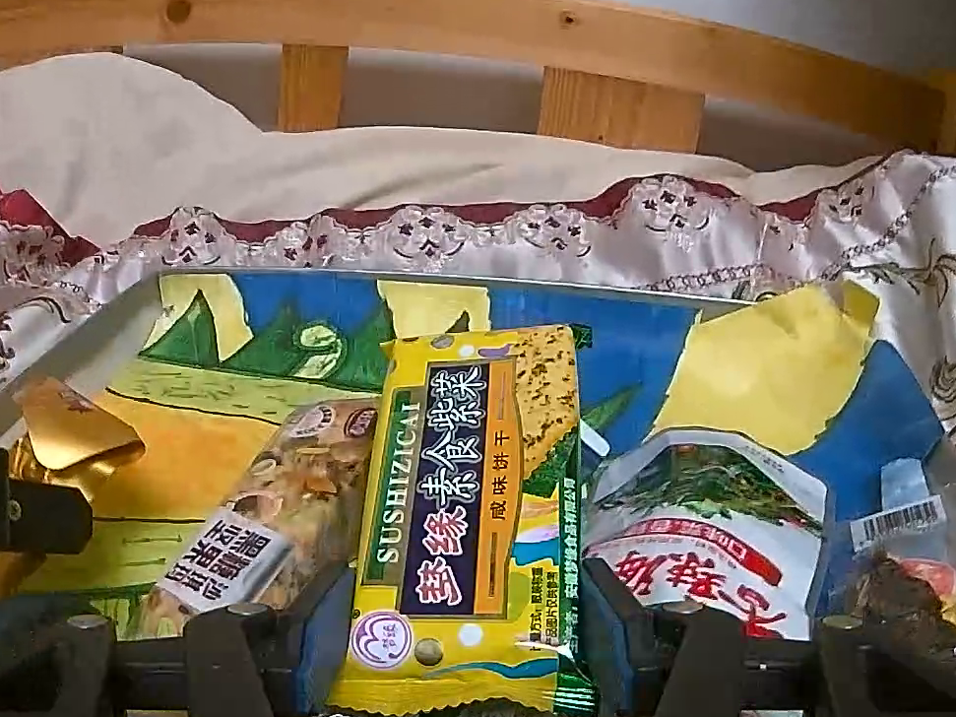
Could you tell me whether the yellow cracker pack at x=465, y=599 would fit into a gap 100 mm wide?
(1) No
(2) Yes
2
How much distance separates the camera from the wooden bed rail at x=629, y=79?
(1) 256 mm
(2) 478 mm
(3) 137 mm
2
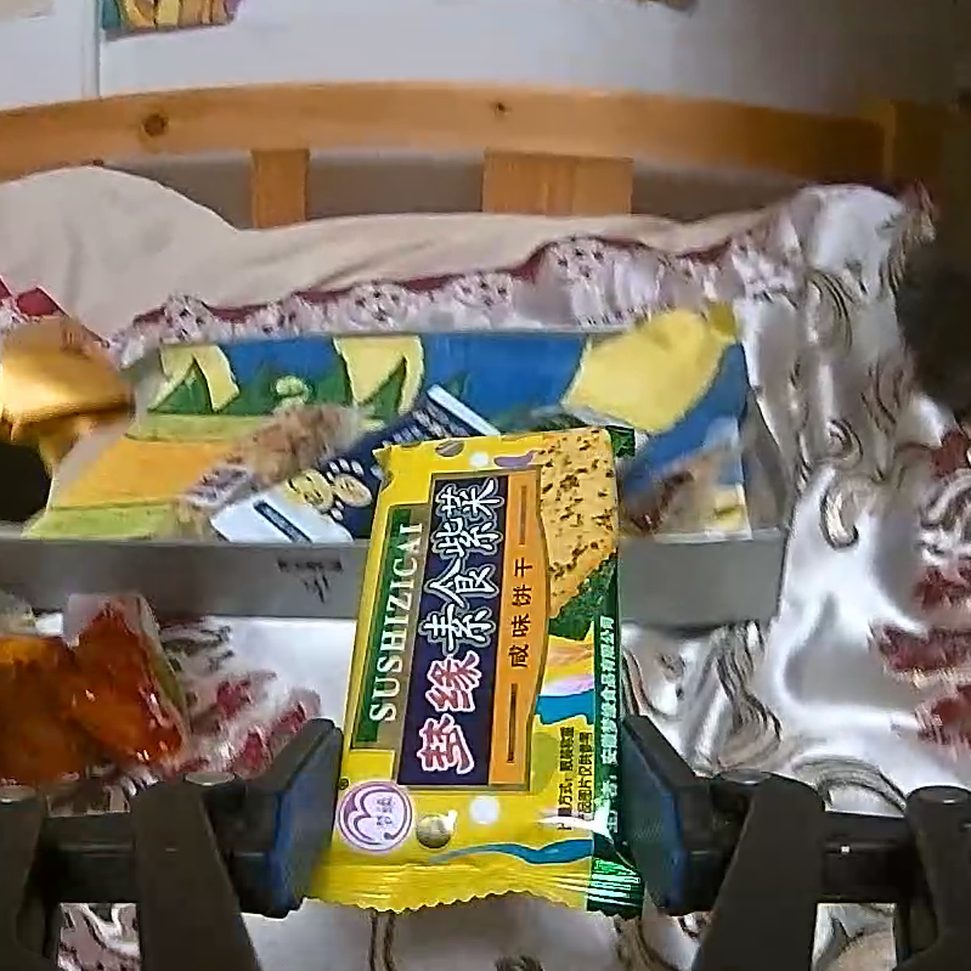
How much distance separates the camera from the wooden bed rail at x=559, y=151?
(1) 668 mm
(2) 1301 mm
1
